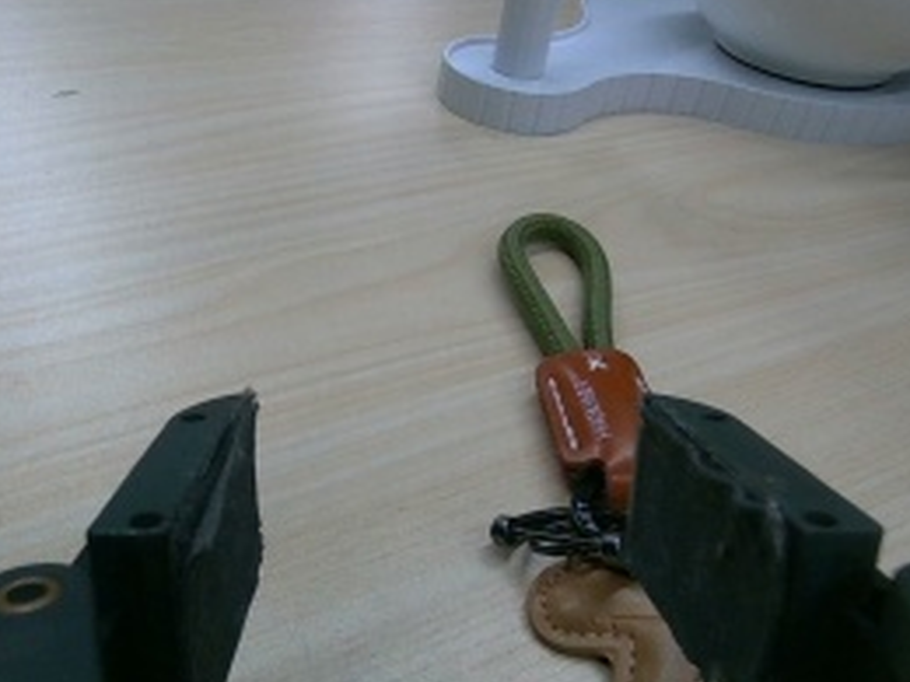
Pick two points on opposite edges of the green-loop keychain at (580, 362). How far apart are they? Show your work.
True size ≈ 2.0 cm
Opposite edges: (536, 377), (619, 351)
Apparent size = √((619 − 536)² + (377 − 351)²) = 87 px
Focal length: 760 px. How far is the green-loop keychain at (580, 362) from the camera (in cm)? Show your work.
Depth = focal length × true size / apparent size = 760 × 2.0 / 87 = 17.5 cm
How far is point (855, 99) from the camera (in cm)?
30.1
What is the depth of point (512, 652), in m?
0.130
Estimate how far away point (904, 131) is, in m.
0.306
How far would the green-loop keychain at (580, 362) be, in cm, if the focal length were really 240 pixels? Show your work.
Depth = focal length × true size / apparent size = 240 × 2.0 / 87 = 5.5 cm
